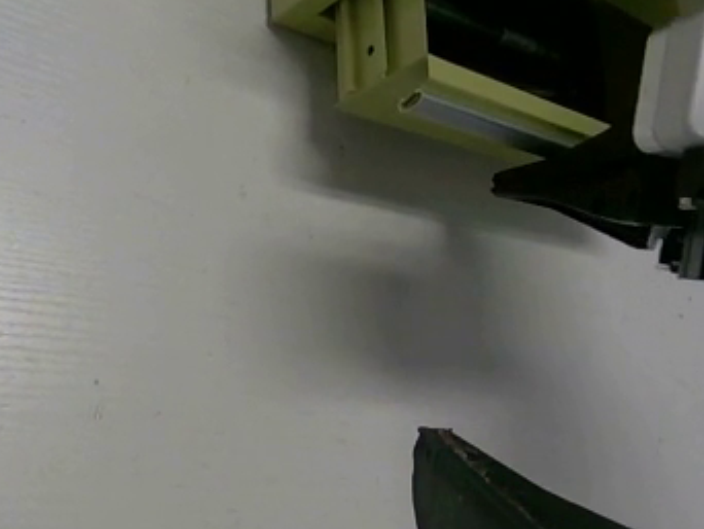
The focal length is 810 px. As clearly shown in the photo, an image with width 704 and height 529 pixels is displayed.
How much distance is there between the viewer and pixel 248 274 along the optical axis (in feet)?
1.17

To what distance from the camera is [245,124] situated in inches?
14.70

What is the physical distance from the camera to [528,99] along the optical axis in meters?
0.38

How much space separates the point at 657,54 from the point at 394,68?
0.10 m

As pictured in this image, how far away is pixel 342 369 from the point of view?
0.38 meters

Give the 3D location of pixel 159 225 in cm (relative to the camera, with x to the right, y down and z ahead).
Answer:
(-7.9, -1.6, 32.9)

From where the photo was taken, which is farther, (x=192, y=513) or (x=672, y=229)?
(x=672, y=229)

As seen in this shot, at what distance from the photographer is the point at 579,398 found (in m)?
0.51

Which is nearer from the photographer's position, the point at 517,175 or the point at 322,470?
the point at 322,470

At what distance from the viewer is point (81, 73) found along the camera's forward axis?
31.9cm

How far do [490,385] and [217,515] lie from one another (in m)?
0.19

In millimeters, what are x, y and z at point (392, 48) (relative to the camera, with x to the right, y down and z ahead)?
(15, -89, 353)

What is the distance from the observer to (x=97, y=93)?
32.2 centimetres

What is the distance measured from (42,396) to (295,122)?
18.5 centimetres

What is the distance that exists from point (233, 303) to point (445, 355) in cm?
13.6

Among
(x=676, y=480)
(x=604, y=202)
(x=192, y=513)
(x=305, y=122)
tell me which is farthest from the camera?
(x=676, y=480)

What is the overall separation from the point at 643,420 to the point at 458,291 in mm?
189

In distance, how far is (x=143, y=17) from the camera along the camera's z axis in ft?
1.14

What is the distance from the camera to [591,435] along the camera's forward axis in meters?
0.51

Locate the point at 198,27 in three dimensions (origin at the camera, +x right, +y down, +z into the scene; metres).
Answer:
(-0.069, -0.105, 0.367)

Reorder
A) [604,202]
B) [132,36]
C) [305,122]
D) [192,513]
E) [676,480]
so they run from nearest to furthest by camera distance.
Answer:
[192,513]
[132,36]
[604,202]
[305,122]
[676,480]

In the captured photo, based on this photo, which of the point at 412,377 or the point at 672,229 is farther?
the point at 412,377

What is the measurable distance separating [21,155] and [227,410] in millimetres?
131
